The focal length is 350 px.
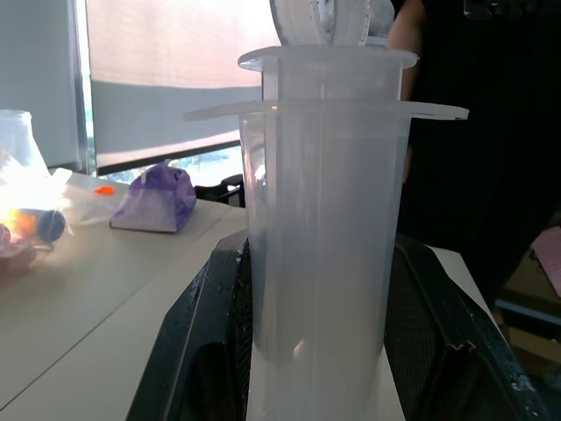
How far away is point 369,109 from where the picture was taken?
0.07 metres

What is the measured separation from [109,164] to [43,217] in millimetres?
698

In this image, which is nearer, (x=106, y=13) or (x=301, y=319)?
(x=301, y=319)

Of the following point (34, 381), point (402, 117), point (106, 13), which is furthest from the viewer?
point (106, 13)

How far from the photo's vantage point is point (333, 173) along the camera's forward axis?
0.07 metres

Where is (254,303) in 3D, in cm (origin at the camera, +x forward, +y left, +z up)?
(8.6, 0.7, -2.3)

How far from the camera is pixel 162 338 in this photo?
6.2 centimetres

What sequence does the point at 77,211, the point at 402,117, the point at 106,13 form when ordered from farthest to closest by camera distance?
the point at 106,13, the point at 77,211, the point at 402,117

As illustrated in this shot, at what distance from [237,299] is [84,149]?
3.362 feet

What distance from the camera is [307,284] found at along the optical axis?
0.253ft

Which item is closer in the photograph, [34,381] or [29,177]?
[34,381]

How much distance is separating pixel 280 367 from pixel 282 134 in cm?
5.8

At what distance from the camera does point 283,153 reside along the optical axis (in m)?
0.07

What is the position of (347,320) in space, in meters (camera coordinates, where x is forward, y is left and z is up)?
(0.080, -0.016, -0.025)

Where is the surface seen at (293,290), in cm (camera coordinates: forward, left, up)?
(7.8, -0.3, -1.8)

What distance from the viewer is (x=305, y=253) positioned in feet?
0.25

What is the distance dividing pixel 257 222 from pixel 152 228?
17.84 inches

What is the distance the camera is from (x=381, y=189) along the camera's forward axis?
2.87 inches

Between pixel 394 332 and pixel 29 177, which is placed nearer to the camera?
pixel 394 332

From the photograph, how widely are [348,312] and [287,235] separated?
0.92 inches

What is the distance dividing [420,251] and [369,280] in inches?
0.53

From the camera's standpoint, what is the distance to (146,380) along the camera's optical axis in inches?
2.28

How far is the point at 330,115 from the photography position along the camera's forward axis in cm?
6.6
